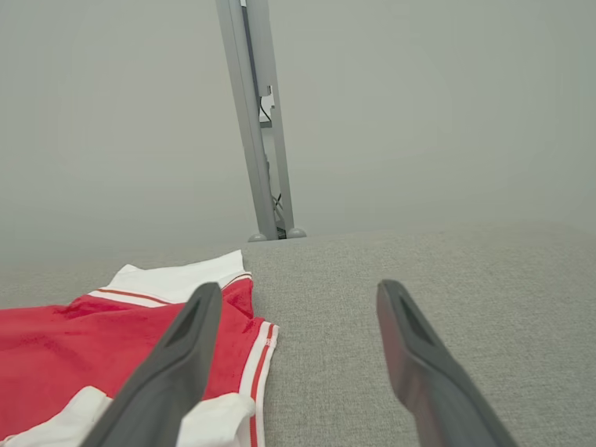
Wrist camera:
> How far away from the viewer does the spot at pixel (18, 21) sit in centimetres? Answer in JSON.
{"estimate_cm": 60.7}
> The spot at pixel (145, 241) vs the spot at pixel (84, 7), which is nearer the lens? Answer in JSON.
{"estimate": "spot at pixel (84, 7)"}
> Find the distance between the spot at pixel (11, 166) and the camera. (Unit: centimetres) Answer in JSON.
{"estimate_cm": 69.5}
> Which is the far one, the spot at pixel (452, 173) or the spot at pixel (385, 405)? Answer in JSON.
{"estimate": "spot at pixel (452, 173)"}
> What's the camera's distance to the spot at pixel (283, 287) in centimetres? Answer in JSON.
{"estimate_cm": 34.7}
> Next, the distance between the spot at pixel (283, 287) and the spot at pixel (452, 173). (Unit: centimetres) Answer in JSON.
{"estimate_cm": 49.2}
